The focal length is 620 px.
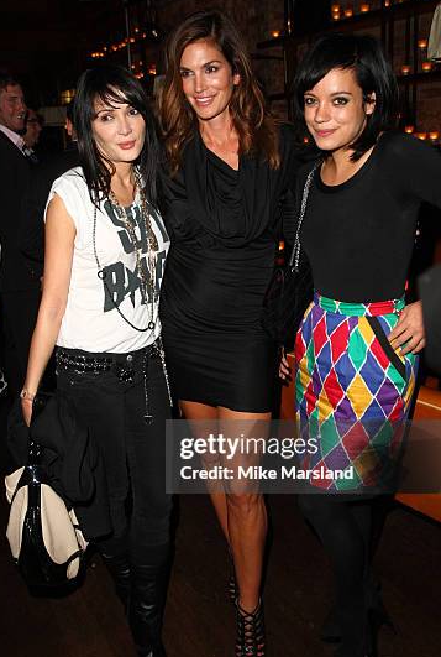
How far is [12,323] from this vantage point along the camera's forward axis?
3.26 metres

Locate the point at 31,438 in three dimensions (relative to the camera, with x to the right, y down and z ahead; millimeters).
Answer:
(-503, 293, 1660)

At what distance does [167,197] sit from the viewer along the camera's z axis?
1857 mm

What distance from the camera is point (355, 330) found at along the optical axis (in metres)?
1.64

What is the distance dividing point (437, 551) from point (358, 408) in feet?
3.50

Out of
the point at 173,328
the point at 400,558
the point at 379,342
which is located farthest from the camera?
the point at 400,558

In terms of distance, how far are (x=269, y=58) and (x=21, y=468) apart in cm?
633

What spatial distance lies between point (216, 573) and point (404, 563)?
0.71 meters

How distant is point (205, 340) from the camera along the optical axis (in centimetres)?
189

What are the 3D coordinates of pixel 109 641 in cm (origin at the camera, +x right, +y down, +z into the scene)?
(-37, 104, 207)

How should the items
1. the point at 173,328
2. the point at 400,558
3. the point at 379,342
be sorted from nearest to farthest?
the point at 379,342, the point at 173,328, the point at 400,558

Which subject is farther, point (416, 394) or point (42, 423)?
point (416, 394)

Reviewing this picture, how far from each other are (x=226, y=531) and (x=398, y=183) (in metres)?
1.30

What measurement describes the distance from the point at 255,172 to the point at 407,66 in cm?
426

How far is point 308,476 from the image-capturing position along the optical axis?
1859 millimetres

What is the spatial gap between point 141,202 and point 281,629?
1457 mm

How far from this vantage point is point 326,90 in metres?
1.59

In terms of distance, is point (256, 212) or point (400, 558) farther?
point (400, 558)

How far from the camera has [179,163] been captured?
1891 mm

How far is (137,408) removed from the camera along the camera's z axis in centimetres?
177

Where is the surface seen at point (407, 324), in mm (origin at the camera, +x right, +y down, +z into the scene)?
(482, -10, 1610)

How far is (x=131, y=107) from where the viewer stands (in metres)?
1.69

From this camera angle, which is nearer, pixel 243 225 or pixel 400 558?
pixel 243 225
